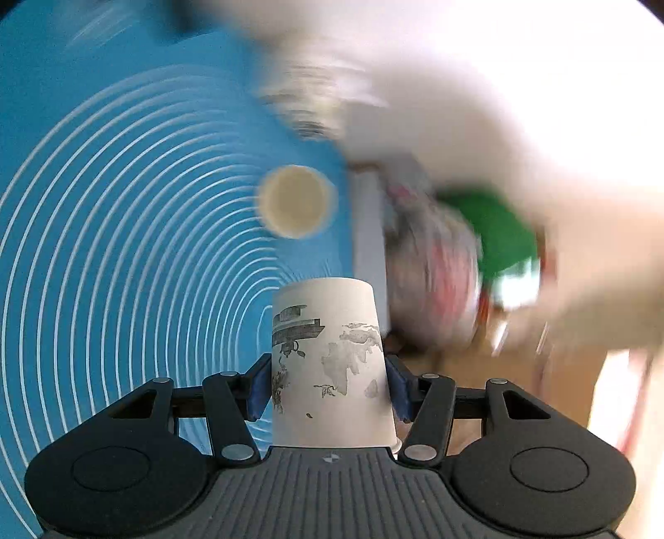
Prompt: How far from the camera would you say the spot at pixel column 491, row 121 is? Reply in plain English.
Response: About 43.4 centimeters.

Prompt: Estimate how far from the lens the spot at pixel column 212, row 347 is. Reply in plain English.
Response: The spot at pixel column 212, row 347 sits about 20.0 centimeters away.

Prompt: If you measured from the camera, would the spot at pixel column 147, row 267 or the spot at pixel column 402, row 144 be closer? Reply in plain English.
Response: The spot at pixel column 147, row 267 is nearer.

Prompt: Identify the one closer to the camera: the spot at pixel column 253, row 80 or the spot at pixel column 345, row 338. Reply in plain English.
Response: The spot at pixel column 345, row 338 is nearer.

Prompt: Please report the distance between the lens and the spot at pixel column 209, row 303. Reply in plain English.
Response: 20.0 centimeters, roughly.

